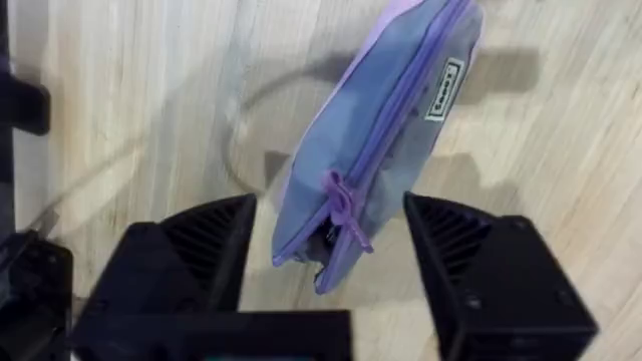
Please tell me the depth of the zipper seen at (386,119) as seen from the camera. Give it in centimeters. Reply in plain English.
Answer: The zipper seen at (386,119) lies at roughly 20.7 centimeters from the camera.
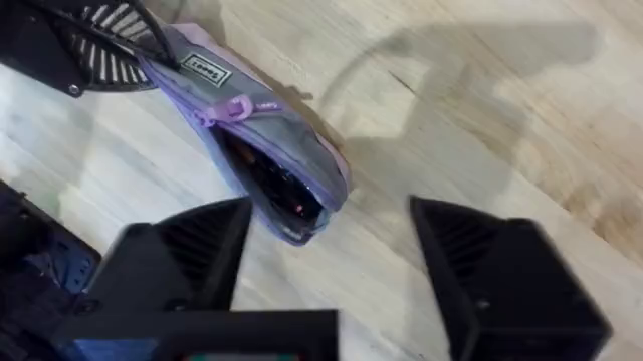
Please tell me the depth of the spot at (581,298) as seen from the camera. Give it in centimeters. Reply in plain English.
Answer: The spot at (581,298) lies at roughly 11.0 centimeters from the camera.
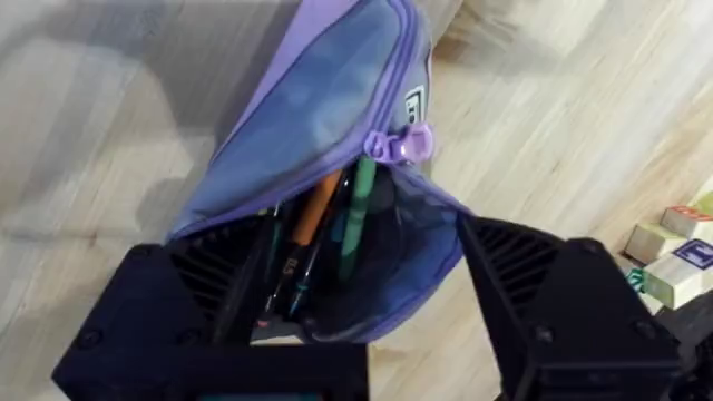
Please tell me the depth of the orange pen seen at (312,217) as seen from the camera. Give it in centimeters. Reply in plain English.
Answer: The orange pen seen at (312,217) lies at roughly 21.4 centimeters from the camera.
